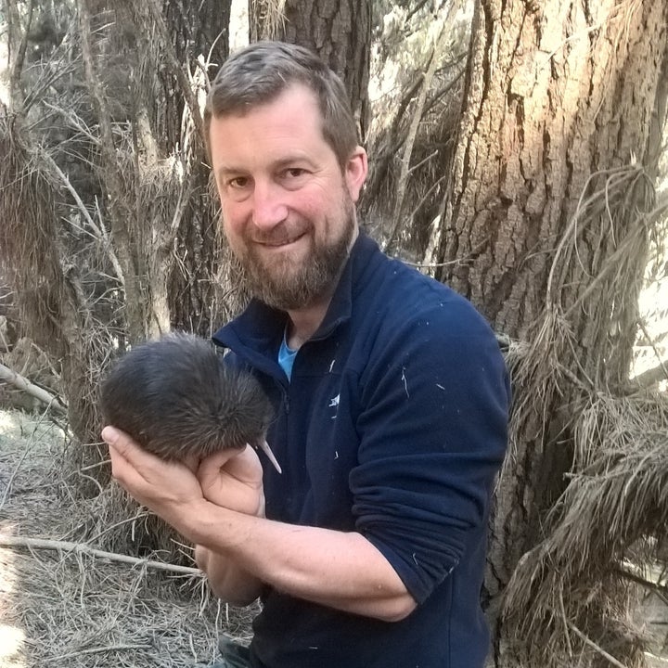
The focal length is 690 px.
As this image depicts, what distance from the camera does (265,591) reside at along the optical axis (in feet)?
5.71

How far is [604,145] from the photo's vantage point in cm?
193

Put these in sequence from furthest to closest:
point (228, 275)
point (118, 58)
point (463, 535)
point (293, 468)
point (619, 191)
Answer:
point (118, 58) → point (228, 275) → point (619, 191) → point (293, 468) → point (463, 535)

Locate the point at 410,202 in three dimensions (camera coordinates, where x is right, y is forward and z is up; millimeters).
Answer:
(314, 2830, 538)

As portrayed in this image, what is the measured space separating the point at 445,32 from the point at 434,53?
0.66 ft

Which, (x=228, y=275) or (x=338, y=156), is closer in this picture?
(x=338, y=156)

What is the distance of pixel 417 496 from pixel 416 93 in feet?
6.68

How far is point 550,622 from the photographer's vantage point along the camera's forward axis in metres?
1.98

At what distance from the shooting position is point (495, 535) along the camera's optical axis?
2.11 metres

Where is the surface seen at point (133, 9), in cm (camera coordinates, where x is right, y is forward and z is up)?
(-86, 296, 139)

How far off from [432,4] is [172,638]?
127 inches

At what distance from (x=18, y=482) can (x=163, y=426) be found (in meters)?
3.21

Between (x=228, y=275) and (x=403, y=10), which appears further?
(x=403, y=10)

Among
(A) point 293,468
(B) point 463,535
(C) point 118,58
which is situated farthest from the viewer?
(C) point 118,58

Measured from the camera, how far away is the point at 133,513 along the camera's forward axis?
338cm

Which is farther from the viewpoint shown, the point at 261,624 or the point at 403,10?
the point at 403,10

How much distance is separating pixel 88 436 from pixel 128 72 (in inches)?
73.6

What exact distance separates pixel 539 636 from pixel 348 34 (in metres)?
2.22

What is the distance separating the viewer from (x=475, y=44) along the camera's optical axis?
6.69 feet

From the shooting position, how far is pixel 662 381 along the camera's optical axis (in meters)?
1.93

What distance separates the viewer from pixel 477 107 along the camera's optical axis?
2.04 meters

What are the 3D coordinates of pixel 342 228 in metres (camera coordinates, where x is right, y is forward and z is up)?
(0.02, 1.60, 0.24)

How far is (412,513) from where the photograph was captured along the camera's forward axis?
1.25 metres
